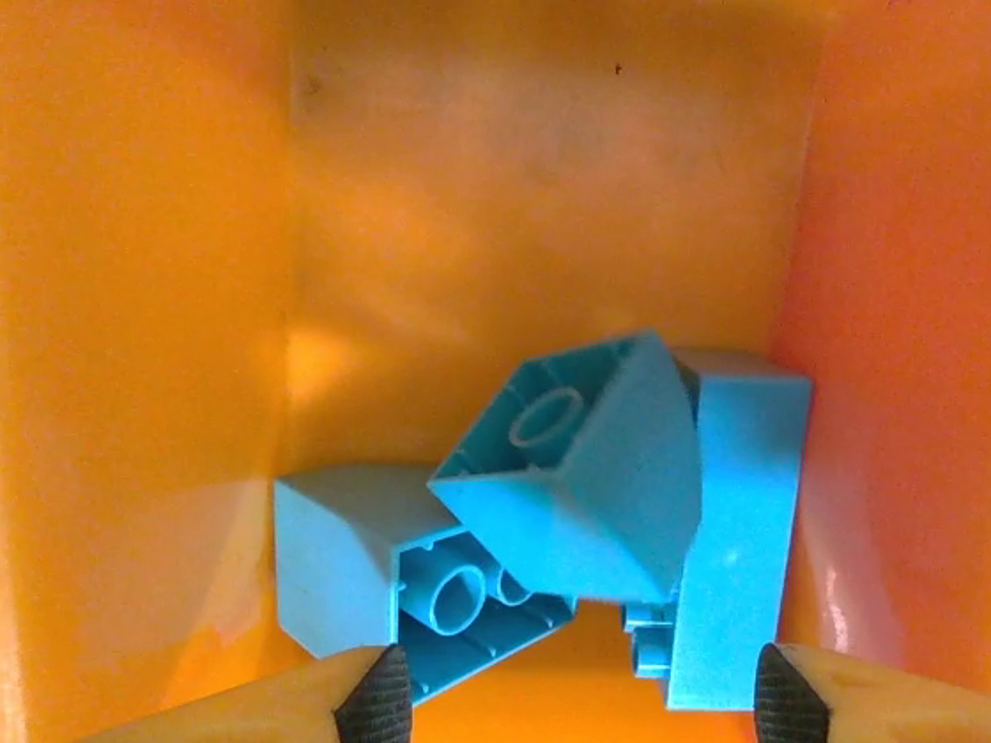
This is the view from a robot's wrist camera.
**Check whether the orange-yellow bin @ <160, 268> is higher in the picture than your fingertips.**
Yes.

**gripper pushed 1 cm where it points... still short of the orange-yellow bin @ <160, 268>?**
yes

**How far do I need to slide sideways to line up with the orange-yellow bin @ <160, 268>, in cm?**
Just about 5.7 cm left.

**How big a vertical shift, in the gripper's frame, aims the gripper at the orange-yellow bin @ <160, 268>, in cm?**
Jog 5.1 cm up.

